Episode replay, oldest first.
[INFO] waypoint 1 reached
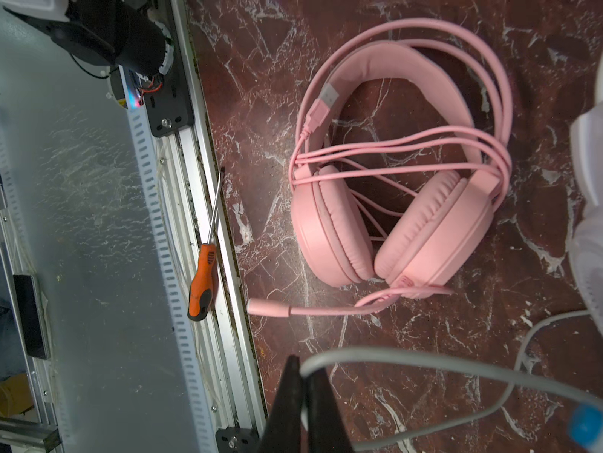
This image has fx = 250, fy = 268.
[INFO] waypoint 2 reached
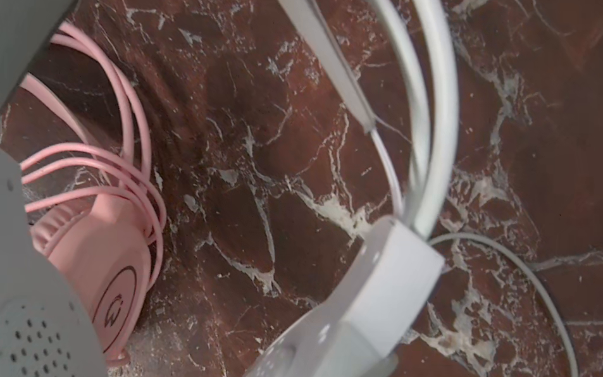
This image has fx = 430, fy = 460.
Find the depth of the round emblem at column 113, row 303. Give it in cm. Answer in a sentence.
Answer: I'd say 22.1 cm.
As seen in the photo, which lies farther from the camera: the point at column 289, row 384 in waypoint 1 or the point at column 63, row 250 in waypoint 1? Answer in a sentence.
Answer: The more distant is the point at column 63, row 250 in waypoint 1.
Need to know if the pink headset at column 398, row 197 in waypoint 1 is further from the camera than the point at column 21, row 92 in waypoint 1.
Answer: no
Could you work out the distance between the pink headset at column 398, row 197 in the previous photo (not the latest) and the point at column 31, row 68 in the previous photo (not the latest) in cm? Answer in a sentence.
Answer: It's about 65.4 cm.
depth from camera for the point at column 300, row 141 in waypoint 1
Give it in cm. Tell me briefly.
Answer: About 23.2 cm from the camera.
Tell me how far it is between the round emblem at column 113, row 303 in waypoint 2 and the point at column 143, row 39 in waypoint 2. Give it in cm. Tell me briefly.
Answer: Best guess: 17.3 cm.
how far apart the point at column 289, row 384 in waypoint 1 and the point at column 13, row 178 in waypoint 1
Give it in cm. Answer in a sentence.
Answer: That's roughly 72.1 cm.
